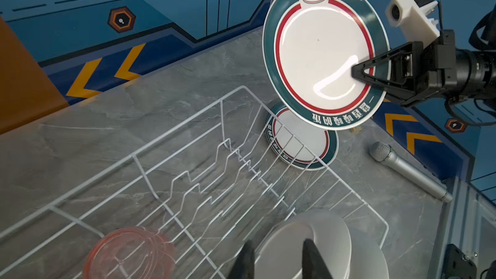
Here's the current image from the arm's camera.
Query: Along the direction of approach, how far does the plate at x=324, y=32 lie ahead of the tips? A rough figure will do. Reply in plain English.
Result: Moving straight along its axis, the tool tip reaches the level of the plate at x=324, y=32 after 9 in.
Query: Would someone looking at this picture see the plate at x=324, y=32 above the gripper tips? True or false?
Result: True.
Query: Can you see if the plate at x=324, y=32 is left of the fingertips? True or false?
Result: false
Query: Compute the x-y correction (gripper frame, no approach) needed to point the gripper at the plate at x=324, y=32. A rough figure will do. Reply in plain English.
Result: The alignment correction needed for the plate at x=324, y=32 in the end effector's frame is 3 in to the right and 3 in up.
